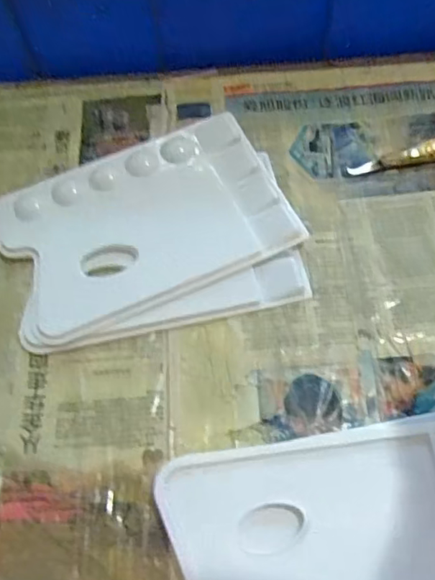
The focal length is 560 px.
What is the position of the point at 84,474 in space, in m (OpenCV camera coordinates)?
(-0.094, 0.130, 0.396)

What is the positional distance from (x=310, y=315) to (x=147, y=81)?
302mm

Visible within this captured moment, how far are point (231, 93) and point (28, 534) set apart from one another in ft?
1.427

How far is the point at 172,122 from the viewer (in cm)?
55.5

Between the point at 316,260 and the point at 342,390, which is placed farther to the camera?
the point at 316,260

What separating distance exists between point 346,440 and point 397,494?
49 mm

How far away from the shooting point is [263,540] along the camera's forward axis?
0.354 m

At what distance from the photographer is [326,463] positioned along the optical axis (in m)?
0.377

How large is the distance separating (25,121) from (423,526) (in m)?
0.505

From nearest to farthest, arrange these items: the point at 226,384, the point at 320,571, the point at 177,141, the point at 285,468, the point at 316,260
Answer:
the point at 320,571 < the point at 285,468 < the point at 226,384 < the point at 316,260 < the point at 177,141

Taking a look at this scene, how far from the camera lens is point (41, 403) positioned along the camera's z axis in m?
0.424

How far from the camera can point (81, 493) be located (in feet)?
1.277

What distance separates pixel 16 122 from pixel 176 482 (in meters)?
0.389

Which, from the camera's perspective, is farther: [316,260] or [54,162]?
[54,162]

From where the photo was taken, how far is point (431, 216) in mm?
485

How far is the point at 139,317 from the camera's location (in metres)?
0.449

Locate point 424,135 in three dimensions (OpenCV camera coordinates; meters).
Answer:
(0.198, -0.147, 0.537)

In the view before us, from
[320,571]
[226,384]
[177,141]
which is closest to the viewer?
[320,571]

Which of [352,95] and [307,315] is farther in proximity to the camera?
[352,95]

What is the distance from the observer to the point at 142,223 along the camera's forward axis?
485mm

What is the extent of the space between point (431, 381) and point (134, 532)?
239mm

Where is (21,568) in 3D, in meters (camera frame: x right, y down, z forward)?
(-0.127, 0.181, 0.365)

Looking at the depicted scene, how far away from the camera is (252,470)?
379mm
